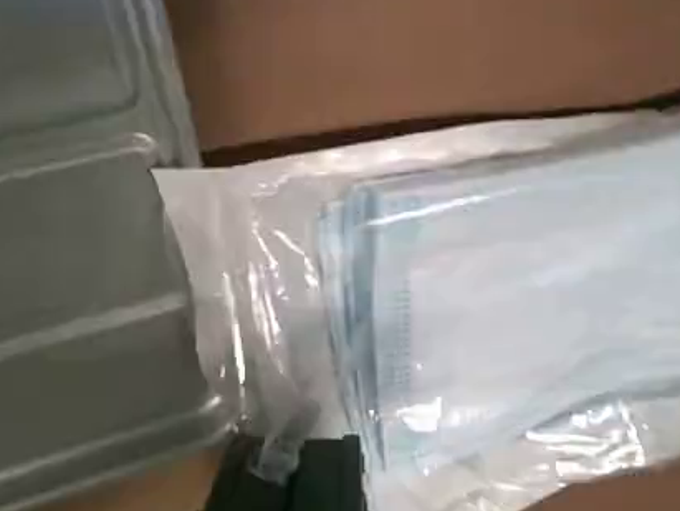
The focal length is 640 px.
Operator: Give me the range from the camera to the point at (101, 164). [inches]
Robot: 5.2 in
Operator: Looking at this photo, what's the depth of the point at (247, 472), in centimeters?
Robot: 13.0 cm
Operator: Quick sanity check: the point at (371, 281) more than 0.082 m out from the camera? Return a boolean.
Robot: true
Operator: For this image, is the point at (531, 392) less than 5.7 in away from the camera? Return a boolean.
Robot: false
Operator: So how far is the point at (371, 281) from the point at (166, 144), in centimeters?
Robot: 6.1 cm
